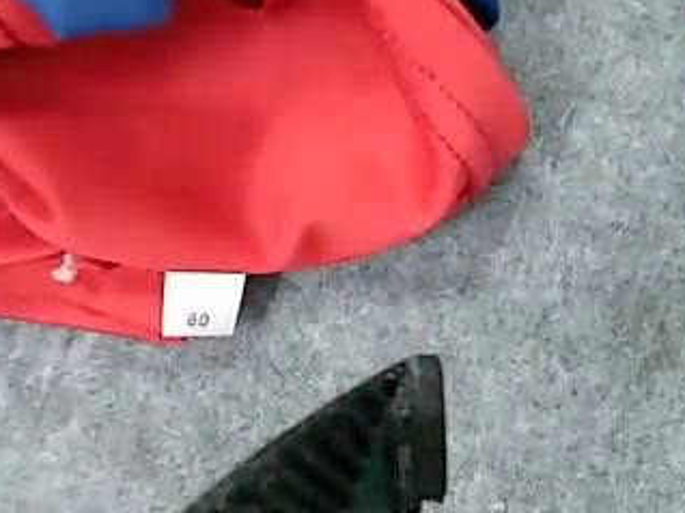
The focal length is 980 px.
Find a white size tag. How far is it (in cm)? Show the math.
Pixel: (199, 304)
Opposite edges: (162, 304), (240, 304)
Apparent span = 240 - 162 = 78 px
True span: about 1.5 cm
Distance = focal length * true span / apparent span = 980 * 1.5 / 78 = 18.8 cm
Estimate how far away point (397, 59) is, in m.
0.169
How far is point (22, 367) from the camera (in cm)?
21.5
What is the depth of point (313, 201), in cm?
19.4
